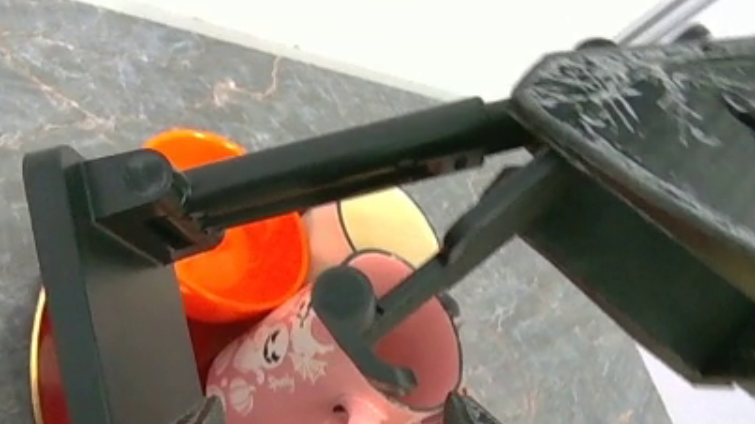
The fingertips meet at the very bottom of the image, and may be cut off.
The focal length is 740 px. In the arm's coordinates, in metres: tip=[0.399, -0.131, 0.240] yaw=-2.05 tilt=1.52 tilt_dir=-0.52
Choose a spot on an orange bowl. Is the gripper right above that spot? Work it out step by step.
Orange bowl: pixel (242, 278)
Spot straight below the gripper: (334, 415)
Error right in the image ≈ 0.076 m, after correcting for the viewing angle (in raw pixels, the point is left of the landing spot)
Error up in the image ≈ 0.196 m
Image right, in the arm's axes = (cos(yaw), sin(yaw)) = (cos(-2.05), sin(-2.05)) = (-0.461, -0.887)
Image up, in the arm's axes = (-sin(yaw), cos(yaw)) = (0.887, -0.461)
Move = error right * image right + error up * image up = 0.076 * (-0.461, -0.887) + 0.196 * (0.887, -0.461) = (0.139, -0.158) m
New position = tip + move = (0.399, -0.131) + (0.139, -0.158) = (0.538, -0.289) m
Distance to move = sqrt(0.139^2 + (-0.158)^2) = 0.210 m
Lined up (within 0.02 m)? 0.210 >= 0.02, so no
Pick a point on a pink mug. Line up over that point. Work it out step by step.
Pink mug: pixel (308, 423)
Spot straight below the gripper: (334, 415)
Error right in the image ≈ 0.099 m, after correcting for the viewing angle (in raw pixels, the point is left of the landing spot)
Error up in the image ≈ 0.095 m
Image right, in the arm's axes = (cos(yaw), sin(yaw)) = (cos(-2.05), sin(-2.05)) = (-0.461, -0.887)
Image up, in the arm's axes = (-sin(yaw), cos(yaw)) = (0.887, -0.461)
Move = error right * image right + error up * image up = 0.099 * (-0.461, -0.887) + 0.095 * (0.887, -0.461) = (0.039, -0.132) m
New position = tip + move = (0.399, -0.131) + (0.039, -0.132) = (0.438, -0.263) m
Distance to move = sqrt(0.039^2 + (-0.132)^2) = 0.138 m
Already lined up (within 0.02 m)? 0.138 >= 0.02, so no
